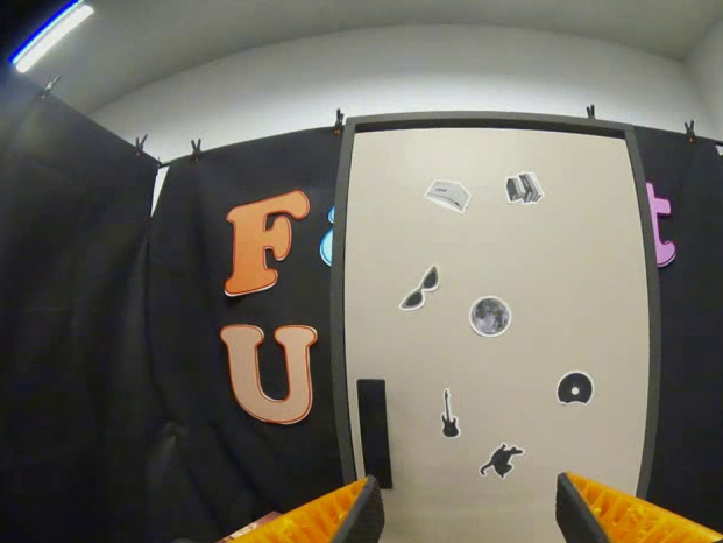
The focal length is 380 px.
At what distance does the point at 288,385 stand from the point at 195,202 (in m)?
0.700

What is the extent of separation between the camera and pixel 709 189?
2.741ft

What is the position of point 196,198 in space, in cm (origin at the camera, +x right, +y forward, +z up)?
(-53.8, 112.2, 27.3)

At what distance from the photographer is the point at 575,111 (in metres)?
1.042

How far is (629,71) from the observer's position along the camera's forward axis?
1.047 metres

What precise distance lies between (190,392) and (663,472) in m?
1.419

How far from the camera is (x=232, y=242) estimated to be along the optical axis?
1042mm

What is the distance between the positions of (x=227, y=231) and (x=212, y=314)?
0.862 feet

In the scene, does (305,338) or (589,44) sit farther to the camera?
(589,44)

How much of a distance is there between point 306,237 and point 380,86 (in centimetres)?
67.1

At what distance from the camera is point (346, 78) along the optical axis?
120.9cm

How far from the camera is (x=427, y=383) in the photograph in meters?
0.395

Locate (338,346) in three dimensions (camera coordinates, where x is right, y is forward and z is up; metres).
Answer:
(-0.029, 0.434, -0.097)

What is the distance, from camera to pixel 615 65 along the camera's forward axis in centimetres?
106.4

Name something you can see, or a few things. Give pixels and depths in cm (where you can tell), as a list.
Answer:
- tall shoe cabinet [495, 366]: 37.7 cm
- dark vertical handle [374, 432]

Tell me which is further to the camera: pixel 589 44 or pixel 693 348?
pixel 589 44

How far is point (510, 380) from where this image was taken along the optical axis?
14.54 inches

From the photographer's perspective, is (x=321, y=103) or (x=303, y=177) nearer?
(x=303, y=177)
